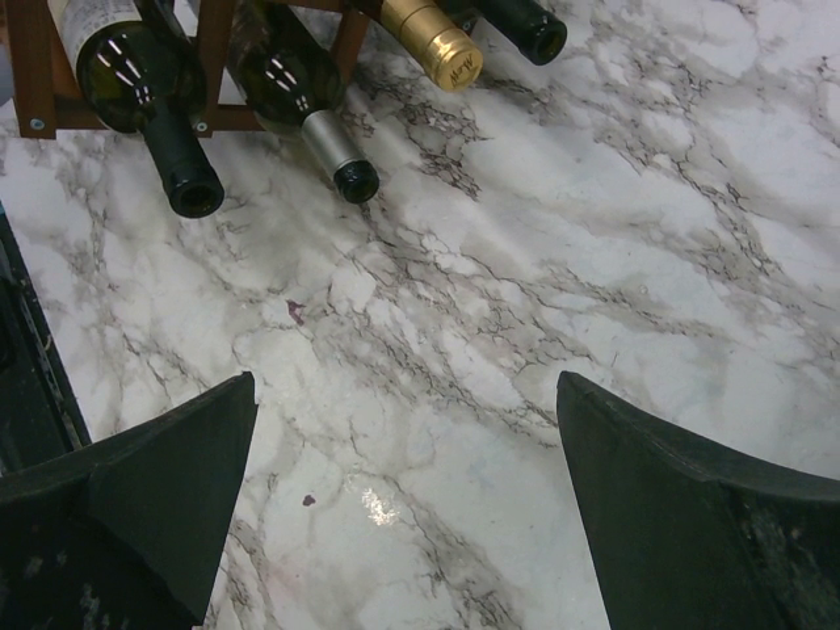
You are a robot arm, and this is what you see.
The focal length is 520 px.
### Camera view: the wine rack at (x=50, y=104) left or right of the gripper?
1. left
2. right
1.

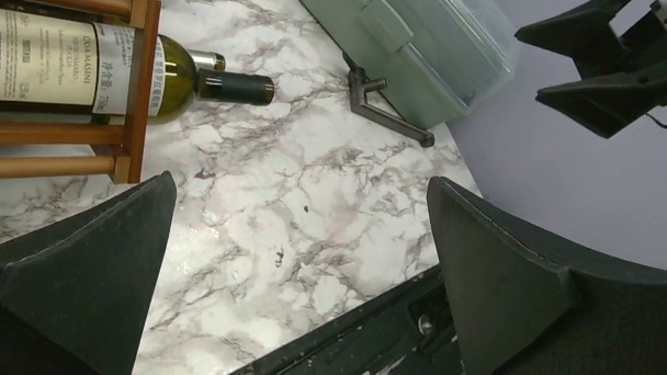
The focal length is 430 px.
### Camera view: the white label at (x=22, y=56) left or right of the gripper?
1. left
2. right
1.

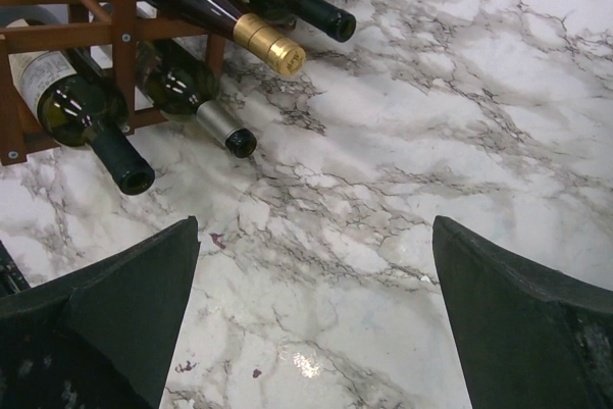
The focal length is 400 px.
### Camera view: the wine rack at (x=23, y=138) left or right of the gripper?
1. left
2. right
1.

